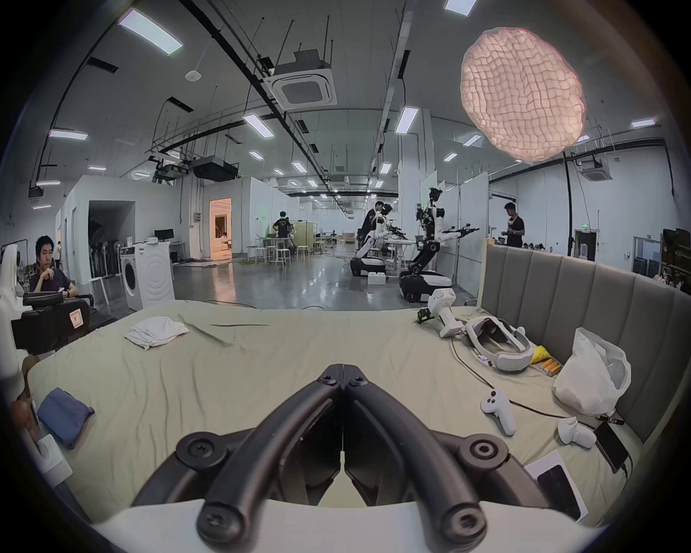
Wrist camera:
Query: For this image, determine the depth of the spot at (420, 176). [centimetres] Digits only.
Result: 533.0
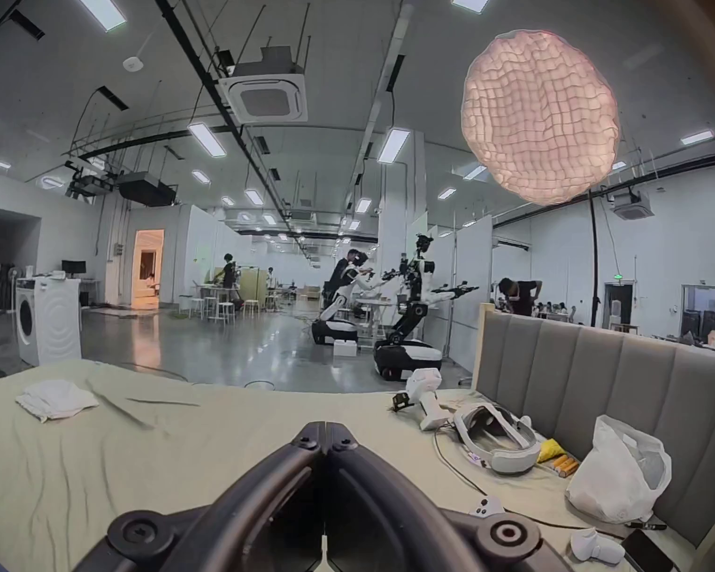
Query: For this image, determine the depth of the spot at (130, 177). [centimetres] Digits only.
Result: 445.4
